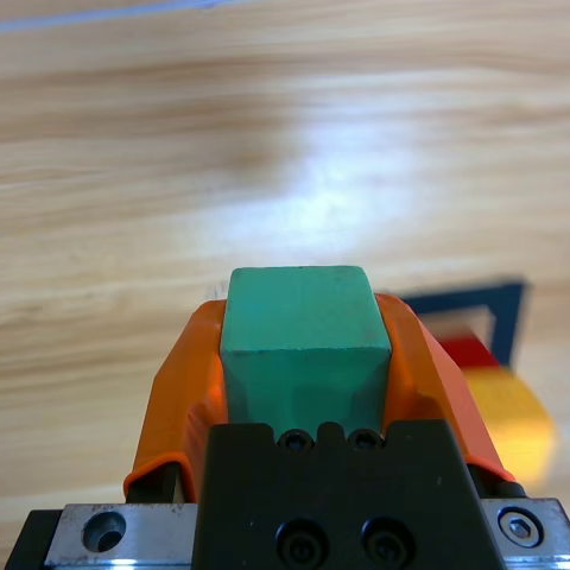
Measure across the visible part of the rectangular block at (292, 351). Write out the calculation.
Real size: about 4.0 cm
Endpoints: (221, 353), (389, 349)
Apparent size = sqrt((389 - 221)^2 + (353 - 349)^2) = 168 px
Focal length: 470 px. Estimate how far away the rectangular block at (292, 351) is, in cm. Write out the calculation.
Distance = focal length * real size / apparent size = 470 * 4.0 / 168 = 11.2 cm
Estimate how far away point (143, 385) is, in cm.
28.9
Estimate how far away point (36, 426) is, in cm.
29.9
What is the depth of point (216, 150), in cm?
22.6
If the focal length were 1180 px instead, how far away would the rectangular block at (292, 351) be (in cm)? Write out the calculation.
Distance = focal length * real size / apparent size = 1180 * 4.0 / 168 = 28.1 cm
